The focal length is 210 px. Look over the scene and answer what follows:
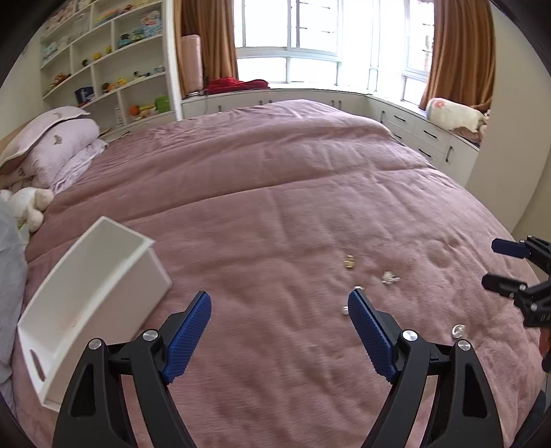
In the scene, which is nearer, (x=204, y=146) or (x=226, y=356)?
(x=226, y=356)

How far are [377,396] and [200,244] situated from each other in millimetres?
342

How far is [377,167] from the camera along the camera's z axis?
0.52m

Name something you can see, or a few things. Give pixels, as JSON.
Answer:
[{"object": "white box", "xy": [87, 296]}]

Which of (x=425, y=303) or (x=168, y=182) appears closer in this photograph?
(x=425, y=303)

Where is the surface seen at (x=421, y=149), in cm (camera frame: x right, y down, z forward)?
(114.9, -70.8, 129.6)

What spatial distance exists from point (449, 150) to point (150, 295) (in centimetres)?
174.9

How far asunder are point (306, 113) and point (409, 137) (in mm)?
1098

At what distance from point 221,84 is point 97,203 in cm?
161.1

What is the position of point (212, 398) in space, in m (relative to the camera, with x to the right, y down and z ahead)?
(-0.071, 0.175, 0.173)

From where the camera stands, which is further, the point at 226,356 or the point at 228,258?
the point at 228,258

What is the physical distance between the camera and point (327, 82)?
6.795 feet

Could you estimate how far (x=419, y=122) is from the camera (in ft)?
3.98

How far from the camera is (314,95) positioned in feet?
5.27

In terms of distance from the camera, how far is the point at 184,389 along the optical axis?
0.18 m

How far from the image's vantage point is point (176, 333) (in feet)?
0.23

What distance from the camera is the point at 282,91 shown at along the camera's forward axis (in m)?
1.51

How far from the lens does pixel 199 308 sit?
0.303 feet
